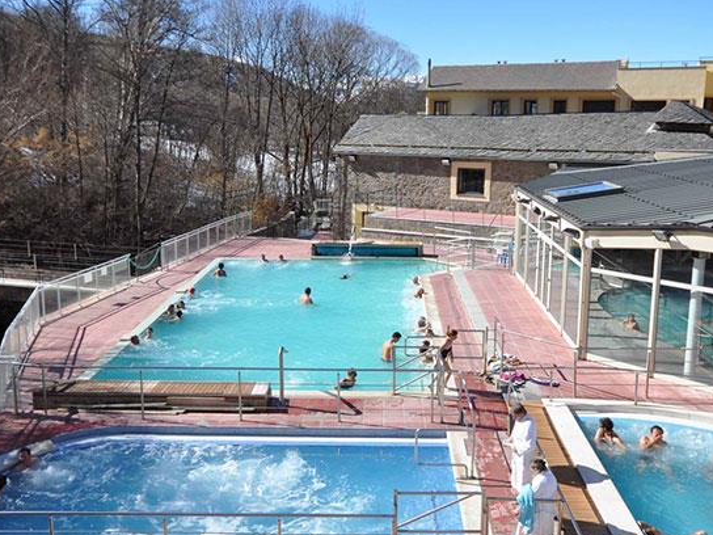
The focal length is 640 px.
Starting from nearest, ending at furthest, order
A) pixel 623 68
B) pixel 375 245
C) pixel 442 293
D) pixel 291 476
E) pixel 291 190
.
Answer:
pixel 291 476 < pixel 442 293 < pixel 375 245 < pixel 623 68 < pixel 291 190

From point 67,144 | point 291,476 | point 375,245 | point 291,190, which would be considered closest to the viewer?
point 291,476

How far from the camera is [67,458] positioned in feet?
33.2

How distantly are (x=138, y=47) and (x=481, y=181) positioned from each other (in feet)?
57.7

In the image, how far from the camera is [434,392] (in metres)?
11.6

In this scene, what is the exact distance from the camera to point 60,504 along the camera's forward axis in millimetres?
9090

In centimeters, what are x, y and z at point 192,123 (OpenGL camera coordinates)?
(-988, 865, -3858)

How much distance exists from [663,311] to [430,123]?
908 inches

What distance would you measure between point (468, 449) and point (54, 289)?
11.6m

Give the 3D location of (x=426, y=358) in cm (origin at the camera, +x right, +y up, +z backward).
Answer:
(145, -187, -1326)

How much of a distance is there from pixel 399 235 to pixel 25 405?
19.3 meters

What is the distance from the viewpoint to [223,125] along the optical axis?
3943 cm

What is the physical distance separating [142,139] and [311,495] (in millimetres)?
32302

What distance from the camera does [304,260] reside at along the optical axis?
2447cm

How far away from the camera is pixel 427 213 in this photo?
3064 cm

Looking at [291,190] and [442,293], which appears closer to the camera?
[442,293]

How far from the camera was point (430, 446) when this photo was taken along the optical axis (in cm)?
1024

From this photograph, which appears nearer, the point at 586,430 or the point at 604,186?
the point at 586,430

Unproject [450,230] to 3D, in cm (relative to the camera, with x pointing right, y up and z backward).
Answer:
(407, 163, -2774)

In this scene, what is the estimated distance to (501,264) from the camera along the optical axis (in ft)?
74.3

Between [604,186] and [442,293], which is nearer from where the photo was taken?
[604,186]

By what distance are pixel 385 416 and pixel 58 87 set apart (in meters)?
28.3

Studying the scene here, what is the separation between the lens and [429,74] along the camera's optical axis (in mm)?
45020
